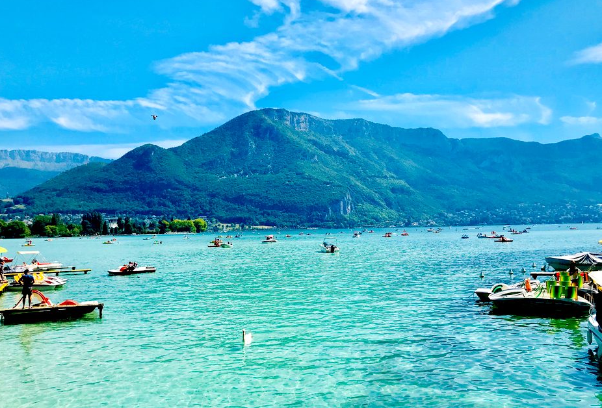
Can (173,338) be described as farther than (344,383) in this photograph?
Yes

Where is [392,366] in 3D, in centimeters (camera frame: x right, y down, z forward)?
(385, 688, 2025)

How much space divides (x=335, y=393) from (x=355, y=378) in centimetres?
174

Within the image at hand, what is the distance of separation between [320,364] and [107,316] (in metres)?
19.2

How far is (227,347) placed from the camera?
2432cm

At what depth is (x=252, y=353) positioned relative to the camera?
23.1 meters

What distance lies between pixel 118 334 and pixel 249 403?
14.0 m

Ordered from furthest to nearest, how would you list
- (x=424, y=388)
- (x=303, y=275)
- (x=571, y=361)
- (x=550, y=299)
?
(x=303, y=275) > (x=550, y=299) > (x=571, y=361) > (x=424, y=388)

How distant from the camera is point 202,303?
38967 mm

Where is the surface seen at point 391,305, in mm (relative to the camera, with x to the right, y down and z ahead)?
(6726, 7570, 35892)

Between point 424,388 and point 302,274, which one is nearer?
point 424,388

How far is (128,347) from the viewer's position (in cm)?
2446

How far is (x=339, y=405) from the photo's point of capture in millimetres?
16307

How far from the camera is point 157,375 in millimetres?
19702

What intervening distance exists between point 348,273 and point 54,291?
33.3m

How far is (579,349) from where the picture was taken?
22444 millimetres

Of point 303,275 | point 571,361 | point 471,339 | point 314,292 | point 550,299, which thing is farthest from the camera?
point 303,275

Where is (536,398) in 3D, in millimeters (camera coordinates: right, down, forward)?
(8012, 6647, 16321)

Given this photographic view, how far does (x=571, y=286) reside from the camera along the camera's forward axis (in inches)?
1186

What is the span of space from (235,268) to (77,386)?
54324 millimetres

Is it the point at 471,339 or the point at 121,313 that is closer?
the point at 471,339

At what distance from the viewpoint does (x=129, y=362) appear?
21.6 metres

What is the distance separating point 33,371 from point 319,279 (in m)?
37.4
